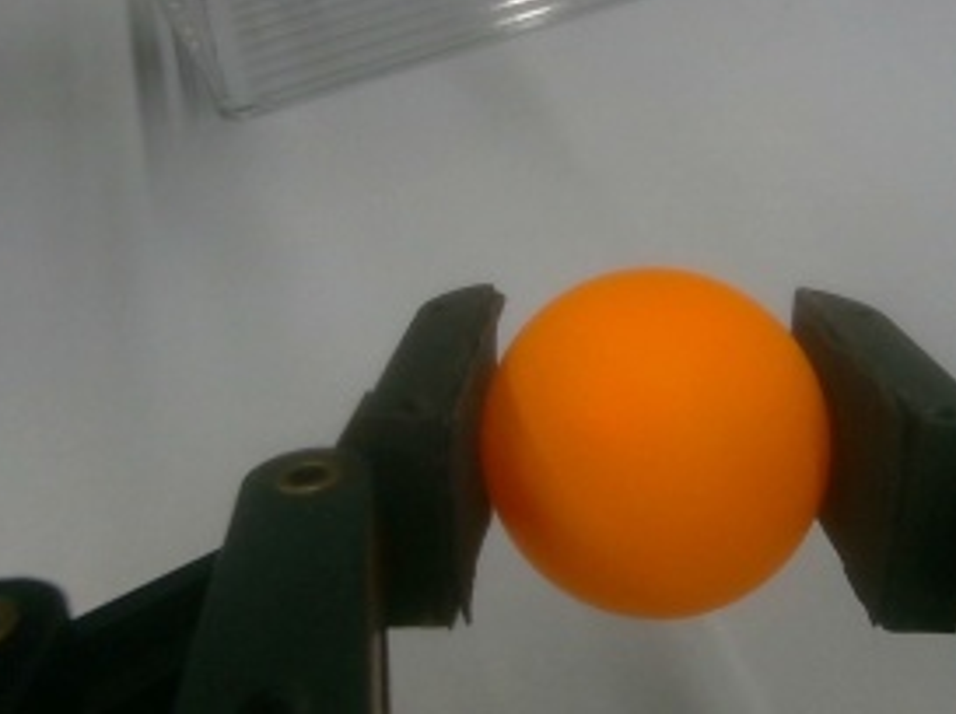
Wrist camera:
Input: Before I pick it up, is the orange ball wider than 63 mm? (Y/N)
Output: N
